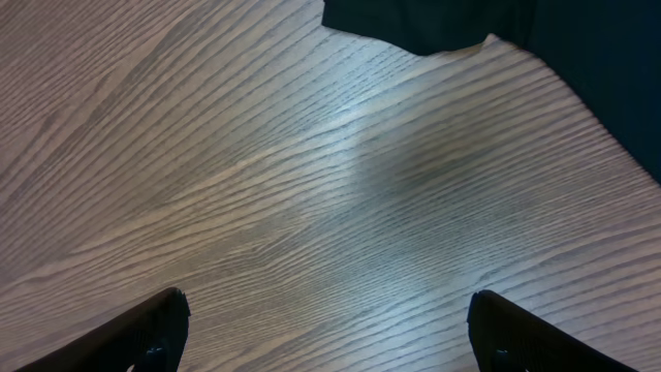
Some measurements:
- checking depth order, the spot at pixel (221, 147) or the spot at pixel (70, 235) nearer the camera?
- the spot at pixel (221, 147)
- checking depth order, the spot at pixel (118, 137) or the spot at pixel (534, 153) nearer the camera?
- the spot at pixel (534, 153)
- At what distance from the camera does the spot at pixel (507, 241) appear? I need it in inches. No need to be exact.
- 10 inches
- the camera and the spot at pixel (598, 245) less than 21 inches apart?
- yes
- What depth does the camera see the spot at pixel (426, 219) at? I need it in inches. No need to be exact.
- 10 inches
